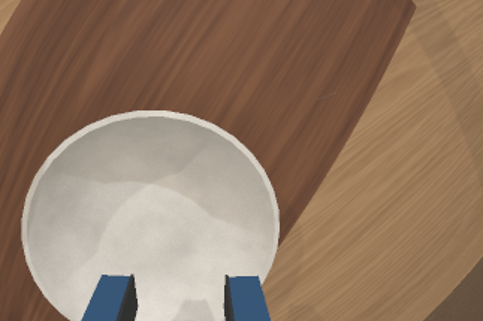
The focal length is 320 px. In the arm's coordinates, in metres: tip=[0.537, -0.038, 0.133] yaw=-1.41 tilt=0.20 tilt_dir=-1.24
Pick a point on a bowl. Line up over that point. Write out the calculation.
Bowl: pixel (150, 220)
Spot straight below the gripper: (167, 240)
Gap right in the picture ~ -0.010 m
Gap up in the picture ~ 0.015 m
Picture right, in the arm's axes = (cos(yaw), sin(yaw)) = (cos(-1.41), sin(-1.41)) = (0.160, -0.987)
Picture up, in the arm's axes = (-sin(yaw), cos(yaw)) = (0.987, 0.160)
Move = gap right * picture right + gap up * picture up = -0.010 * (0.160, -0.987) + 0.015 * (0.987, 0.160) = (0.013, 0.012) m
Target = tip + move = (0.537, -0.038) + (0.013, 0.012) = (0.550, -0.026) m
Distance to move = sqrt(0.013**2 + 0.012**2) = 0.018 m
Lined up before the move (within 0.02 m)? 0.018 < 0.02, so yes
